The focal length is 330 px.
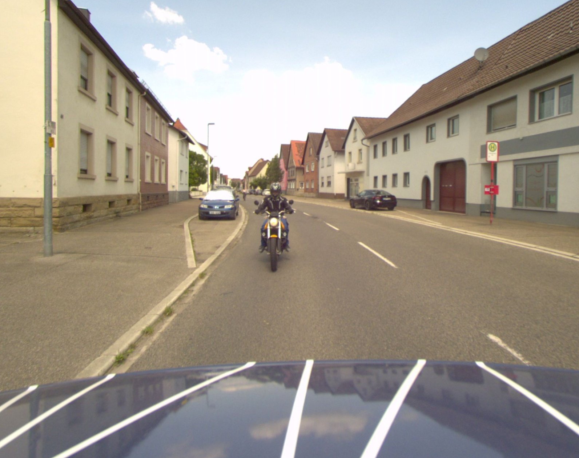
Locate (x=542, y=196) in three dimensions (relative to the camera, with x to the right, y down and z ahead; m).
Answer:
(9.75, -1.24, 11.99)

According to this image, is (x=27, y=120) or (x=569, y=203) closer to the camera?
(x=27, y=120)

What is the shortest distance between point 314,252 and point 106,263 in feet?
15.6

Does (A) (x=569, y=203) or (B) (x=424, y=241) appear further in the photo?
(A) (x=569, y=203)

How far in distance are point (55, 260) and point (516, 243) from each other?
11.2 m

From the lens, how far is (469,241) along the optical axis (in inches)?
371

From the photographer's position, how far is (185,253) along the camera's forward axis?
882cm

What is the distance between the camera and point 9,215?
999 centimetres

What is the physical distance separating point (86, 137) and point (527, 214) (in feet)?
56.5

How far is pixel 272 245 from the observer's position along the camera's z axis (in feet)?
20.7

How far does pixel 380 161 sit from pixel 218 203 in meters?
16.7

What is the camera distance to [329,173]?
143 ft

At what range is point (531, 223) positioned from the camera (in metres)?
12.4

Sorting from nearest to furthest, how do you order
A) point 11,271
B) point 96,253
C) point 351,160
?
point 11,271, point 96,253, point 351,160

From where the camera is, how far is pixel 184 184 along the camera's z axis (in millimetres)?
35936

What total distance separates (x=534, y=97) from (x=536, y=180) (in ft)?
10.7

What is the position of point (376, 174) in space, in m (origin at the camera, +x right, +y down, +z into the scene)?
(7.87, -4.92, 28.54)

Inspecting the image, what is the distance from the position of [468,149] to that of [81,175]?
56.6 feet

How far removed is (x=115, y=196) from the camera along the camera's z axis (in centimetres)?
1523

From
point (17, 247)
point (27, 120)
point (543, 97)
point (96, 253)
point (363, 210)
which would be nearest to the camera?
point (96, 253)

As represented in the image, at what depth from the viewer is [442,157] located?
60.9ft

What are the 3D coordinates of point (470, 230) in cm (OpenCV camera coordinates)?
(637, 4, 1118)

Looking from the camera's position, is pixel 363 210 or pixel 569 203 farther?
pixel 363 210
